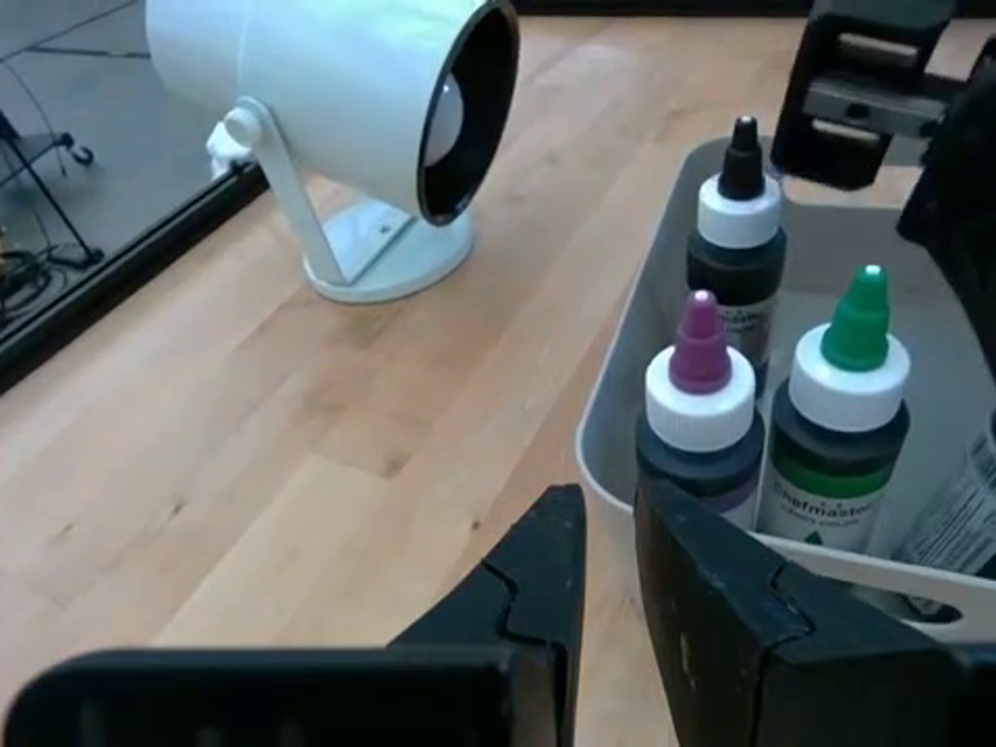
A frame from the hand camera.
**Question:** Moving your eyes upward from the bottom of the picture, which do you hit first: the black-tipped bottle at 737,214 or the purple-tipped bottle at 696,407?
**Answer:** The purple-tipped bottle.

**Question:** Reading the picture upward from its lower edge, which comes last, the black-tipped bottle at 737,214 or the purple-tipped bottle at 696,407?
**Answer:** The black-tipped bottle.

**Question:** If you stood facing the lens, would the purple-tipped bottle at 696,407 be on your right compared to the green-tipped bottle at 847,424?
**Answer:** Yes.

**Question:** From the camera's view, would pushing the purple-tipped bottle at 696,407 on its right side make it slide toward the green-tipped bottle at 847,424?
**Answer:** No.

